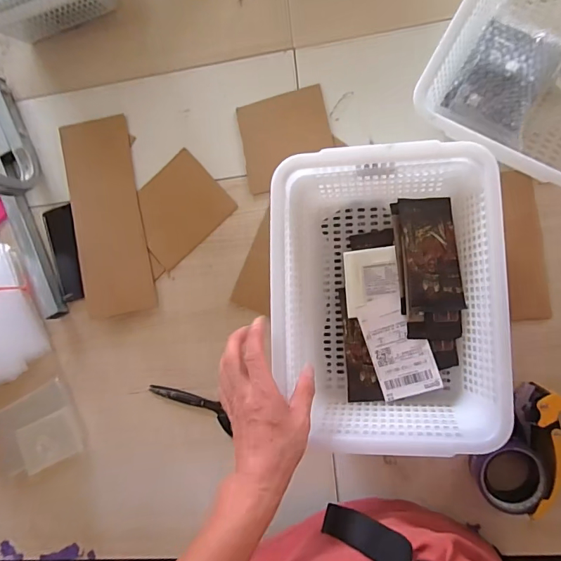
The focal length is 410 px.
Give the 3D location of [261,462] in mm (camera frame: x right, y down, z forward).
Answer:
(-16, 180, 413)

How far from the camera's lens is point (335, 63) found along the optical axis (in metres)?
0.657

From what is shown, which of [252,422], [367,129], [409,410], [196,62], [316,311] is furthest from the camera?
[196,62]

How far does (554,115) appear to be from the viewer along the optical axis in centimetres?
57.0

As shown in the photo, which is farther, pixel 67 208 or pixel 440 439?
pixel 67 208

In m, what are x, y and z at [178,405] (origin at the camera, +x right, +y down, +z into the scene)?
(-0.162, 0.204, 0.696)

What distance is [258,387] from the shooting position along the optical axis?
0.444 meters

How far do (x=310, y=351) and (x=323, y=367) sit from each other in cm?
3.7

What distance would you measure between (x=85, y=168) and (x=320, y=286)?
45.7cm

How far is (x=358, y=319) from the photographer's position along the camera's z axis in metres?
0.544

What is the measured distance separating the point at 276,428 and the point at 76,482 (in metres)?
0.486

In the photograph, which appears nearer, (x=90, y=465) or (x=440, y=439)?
(x=440, y=439)

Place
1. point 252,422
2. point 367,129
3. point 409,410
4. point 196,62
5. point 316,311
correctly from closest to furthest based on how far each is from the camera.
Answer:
point 252,422 → point 409,410 → point 316,311 → point 367,129 → point 196,62

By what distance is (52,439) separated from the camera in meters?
0.729

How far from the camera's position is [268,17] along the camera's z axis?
68.5cm

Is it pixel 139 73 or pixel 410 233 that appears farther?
pixel 139 73

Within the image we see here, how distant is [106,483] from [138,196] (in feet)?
1.594

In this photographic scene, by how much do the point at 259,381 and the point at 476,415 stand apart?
255 mm

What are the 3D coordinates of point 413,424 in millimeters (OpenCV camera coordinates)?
(162, 172, 487)

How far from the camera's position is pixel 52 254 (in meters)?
0.759

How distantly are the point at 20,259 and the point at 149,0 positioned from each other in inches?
20.12

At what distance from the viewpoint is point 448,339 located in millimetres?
521

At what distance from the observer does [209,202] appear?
70.0 cm
